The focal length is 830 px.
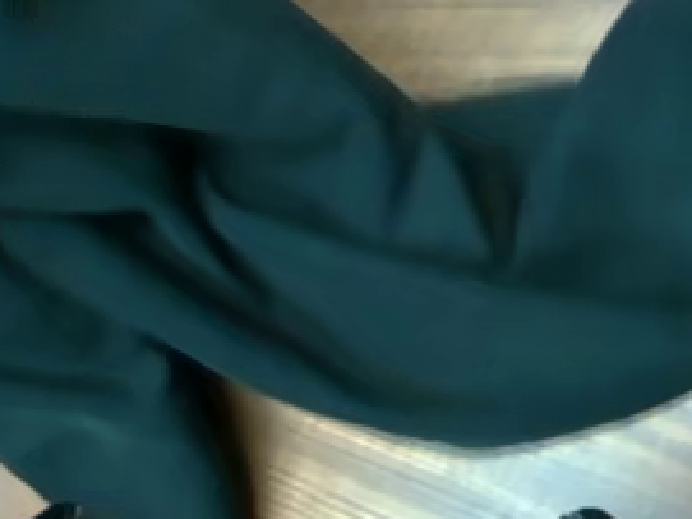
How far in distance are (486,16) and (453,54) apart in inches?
0.65

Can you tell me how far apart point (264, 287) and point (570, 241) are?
102 millimetres

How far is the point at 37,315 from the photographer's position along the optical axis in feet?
0.98

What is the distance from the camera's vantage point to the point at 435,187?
26.0cm

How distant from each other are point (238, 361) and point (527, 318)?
100 millimetres

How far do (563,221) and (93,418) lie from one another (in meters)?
0.19

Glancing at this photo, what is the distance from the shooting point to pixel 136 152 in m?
0.27

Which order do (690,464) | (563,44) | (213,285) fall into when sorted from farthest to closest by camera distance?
(213,285) → (563,44) → (690,464)

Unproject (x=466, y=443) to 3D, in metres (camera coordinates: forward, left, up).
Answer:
(0.267, -0.038, -0.059)

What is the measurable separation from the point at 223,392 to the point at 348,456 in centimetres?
5.6

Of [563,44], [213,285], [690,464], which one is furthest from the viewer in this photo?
[213,285]

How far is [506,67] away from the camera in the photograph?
0.896 ft

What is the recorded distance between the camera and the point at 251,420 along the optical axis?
307 millimetres

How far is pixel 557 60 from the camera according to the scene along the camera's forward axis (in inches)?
10.47

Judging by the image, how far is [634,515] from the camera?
0.809 feet

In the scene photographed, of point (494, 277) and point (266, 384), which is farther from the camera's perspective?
point (266, 384)

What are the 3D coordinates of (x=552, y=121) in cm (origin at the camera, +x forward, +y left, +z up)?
(26.0, -6.4, 4.3)

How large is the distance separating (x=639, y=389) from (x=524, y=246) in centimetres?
5.3

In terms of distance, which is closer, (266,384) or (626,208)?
(626,208)

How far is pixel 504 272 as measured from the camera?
25.5cm

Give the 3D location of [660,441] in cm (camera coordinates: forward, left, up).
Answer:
(24.5, -9.1, -5.3)

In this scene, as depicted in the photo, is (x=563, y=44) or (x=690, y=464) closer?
(x=690, y=464)

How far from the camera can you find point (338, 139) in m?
0.26
